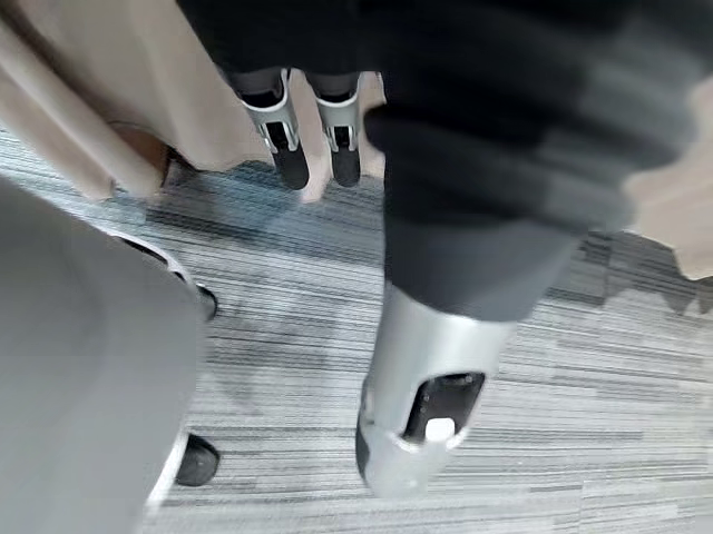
Relative to the surface at (506, 231), how far back does the surface at (357, 251) sit? Answer in a sentence. The gap is 53.0 cm.
Relative to the surface at (329, 356), how far back does the surface at (573, 376) sit? Answer in a sentence. The gap is 16.0 cm.
Relative to the surface at (22, 322), how far back does the surface at (364, 207) sit? Answer in a sentence. The gap is 48.9 cm.
How far is the surface at (569, 391) from where the picture was taken? Answer in a sentence. It's about 74.8 cm away.
Can you estimate how far the surface at (573, 376) is from the surface at (357, 251)? Tell me briefly. About 56.4 cm, straight-line.
